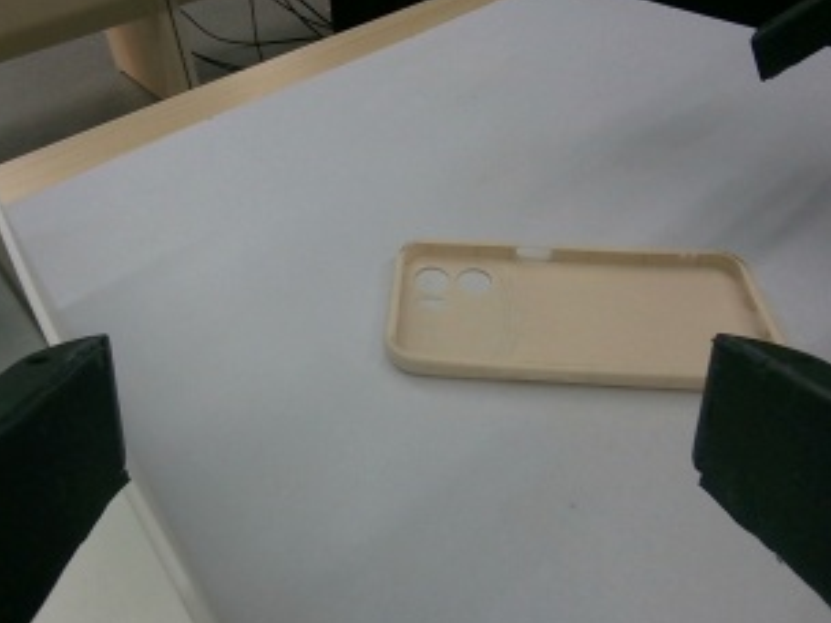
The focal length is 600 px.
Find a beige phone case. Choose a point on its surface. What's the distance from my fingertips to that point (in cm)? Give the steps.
Where the fingertips would meet: at (410, 351), depth: about 11.4 cm
Beige phone case: at (589, 318), depth: about 28.0 cm
Forward = object depth - fingertip depth = 28.0 - 11.4 = 16.6 cm
Right of the fingertips: about 9.9 cm
Down from the fingertips: about -0.5 cm
Straight-line distance = sqrt(forward^2 + right^2 + down^2) = sqrt(16.6^2 + 9.9^2 + (-0.5)^2) = 19.3 cm
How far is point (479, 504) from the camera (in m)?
0.220
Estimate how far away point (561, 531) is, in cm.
21.2
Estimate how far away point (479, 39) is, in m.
0.507
